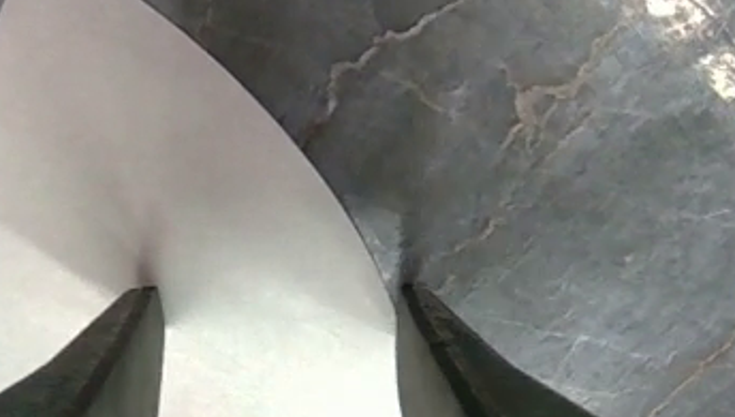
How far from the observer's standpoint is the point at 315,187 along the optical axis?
14.1 centimetres

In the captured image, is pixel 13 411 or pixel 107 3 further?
pixel 107 3

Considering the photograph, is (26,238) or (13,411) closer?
(13,411)

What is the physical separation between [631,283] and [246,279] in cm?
6.2

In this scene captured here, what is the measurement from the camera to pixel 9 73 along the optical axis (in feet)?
0.422

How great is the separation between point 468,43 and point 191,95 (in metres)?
0.040

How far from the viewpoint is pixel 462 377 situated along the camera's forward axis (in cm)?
10.4

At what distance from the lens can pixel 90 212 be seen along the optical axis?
0.141 metres

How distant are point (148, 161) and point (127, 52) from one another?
0.018 metres

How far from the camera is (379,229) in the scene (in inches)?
5.71

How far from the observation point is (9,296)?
0.489ft

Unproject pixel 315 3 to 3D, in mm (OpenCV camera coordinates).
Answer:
(-7, -28, 126)

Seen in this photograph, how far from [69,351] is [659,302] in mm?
94

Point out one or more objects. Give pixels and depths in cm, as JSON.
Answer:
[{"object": "white filter", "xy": [73, 180], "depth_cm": 13.8}]

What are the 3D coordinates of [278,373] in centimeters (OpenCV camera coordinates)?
(-1.6, 2.9, 15.9)

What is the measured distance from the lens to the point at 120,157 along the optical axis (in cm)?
13.6

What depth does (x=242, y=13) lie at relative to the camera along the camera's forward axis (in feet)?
0.413

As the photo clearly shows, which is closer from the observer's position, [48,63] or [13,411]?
[13,411]
